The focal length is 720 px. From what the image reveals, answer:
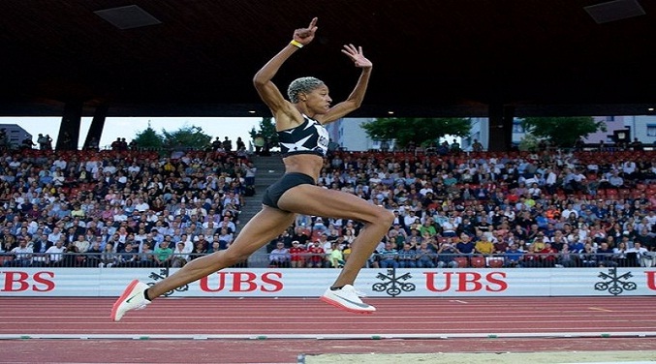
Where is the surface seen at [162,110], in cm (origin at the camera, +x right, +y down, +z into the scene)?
(-801, -344, 3481)

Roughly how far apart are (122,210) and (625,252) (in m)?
14.7

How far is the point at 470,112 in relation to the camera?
3469cm

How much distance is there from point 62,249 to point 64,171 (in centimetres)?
681

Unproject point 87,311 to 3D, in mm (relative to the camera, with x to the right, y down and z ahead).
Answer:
(-5091, 2741, 15258)

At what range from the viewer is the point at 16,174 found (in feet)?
85.0

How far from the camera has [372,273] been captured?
19.1 m

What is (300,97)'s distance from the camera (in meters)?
6.48

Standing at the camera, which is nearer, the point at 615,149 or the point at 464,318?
the point at 464,318

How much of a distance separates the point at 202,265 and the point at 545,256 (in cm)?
1493

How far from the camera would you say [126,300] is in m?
6.77

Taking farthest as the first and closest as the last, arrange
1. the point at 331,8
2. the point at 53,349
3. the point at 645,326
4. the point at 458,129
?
the point at 458,129, the point at 331,8, the point at 645,326, the point at 53,349

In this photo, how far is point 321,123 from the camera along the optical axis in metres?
6.52

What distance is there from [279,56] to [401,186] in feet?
59.2

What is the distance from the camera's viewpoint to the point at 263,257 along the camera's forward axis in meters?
21.0

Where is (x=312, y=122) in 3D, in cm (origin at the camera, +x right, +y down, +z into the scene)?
(-14, -52, 630)

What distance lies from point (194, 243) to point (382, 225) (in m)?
15.1

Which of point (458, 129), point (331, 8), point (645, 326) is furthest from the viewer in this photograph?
point (458, 129)

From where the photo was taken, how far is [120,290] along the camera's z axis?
62.8 ft

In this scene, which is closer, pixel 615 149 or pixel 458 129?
pixel 615 149

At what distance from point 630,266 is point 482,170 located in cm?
718

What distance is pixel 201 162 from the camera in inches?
1047
